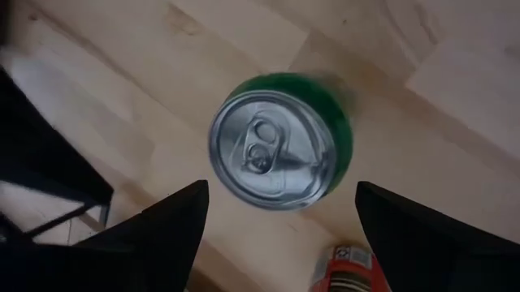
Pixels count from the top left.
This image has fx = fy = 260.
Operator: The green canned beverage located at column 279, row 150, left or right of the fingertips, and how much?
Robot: left by 0.3 cm
